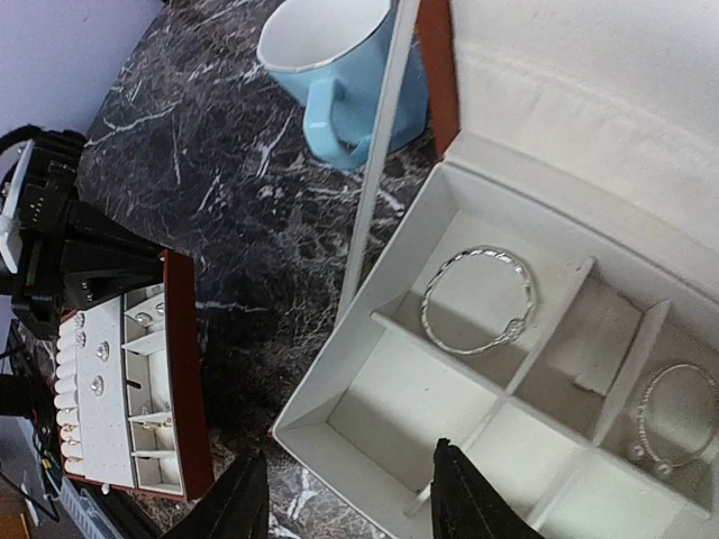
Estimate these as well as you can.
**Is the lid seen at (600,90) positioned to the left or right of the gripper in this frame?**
Right.

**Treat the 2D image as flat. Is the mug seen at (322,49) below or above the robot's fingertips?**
Above.

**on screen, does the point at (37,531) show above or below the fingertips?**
Below.

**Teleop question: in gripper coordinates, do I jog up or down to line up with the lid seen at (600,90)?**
Up.

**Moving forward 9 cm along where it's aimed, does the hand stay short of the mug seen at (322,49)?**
Yes.

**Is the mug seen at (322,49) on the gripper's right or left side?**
Left.

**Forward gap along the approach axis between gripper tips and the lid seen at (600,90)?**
63 mm.

